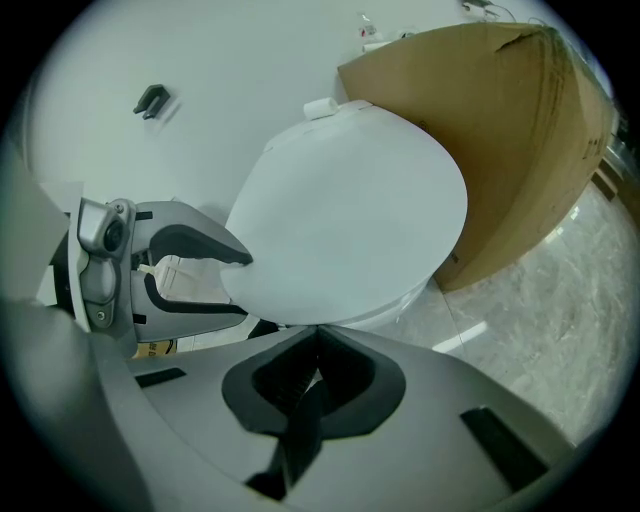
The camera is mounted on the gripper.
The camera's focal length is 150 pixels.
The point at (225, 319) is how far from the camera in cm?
roughly 10.8 cm

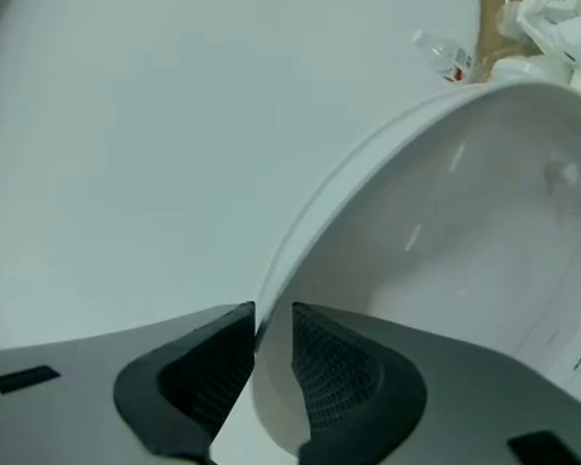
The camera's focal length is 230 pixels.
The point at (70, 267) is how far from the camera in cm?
roughly 52.5 cm

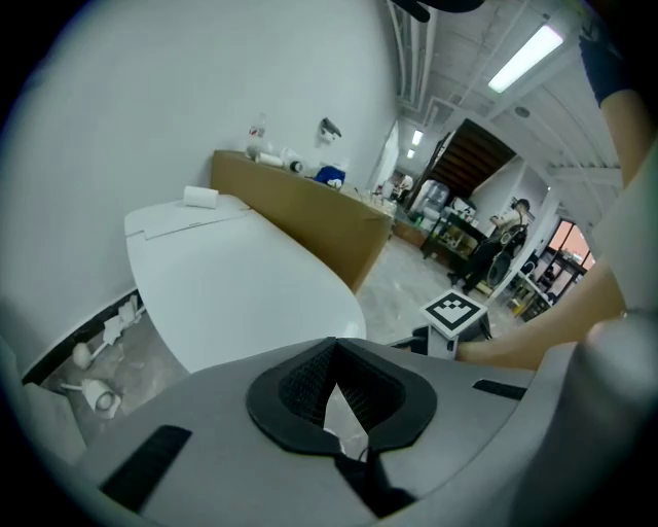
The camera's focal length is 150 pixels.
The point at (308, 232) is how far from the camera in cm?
roughly 49.0 cm

